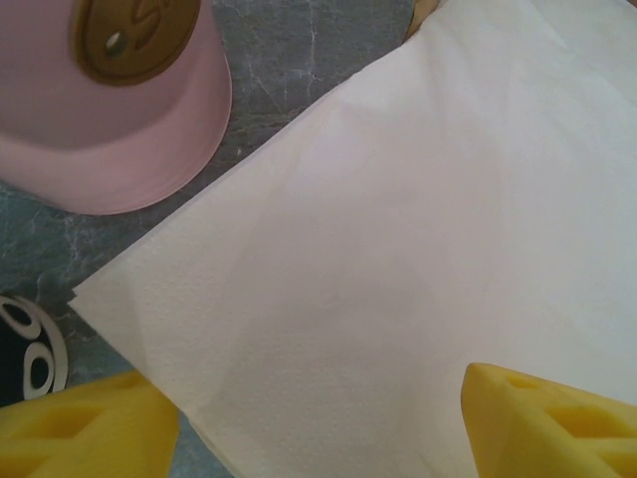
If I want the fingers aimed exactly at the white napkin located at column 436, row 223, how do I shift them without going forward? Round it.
4 cm to the right and 2 cm up, then it's aligned.

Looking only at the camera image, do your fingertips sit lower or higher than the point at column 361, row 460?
The fingertips are higher in the camera image.

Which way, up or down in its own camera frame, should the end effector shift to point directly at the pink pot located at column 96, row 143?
It's up.

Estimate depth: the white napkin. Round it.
14 cm or so.

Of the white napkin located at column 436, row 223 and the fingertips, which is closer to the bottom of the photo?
The fingertips are nearer the bottom of the photo than the white napkin located at column 436, row 223.

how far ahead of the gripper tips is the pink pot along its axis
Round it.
Estimated 4 cm.

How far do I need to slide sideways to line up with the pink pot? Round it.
For the pink pot: 6 cm to the left.

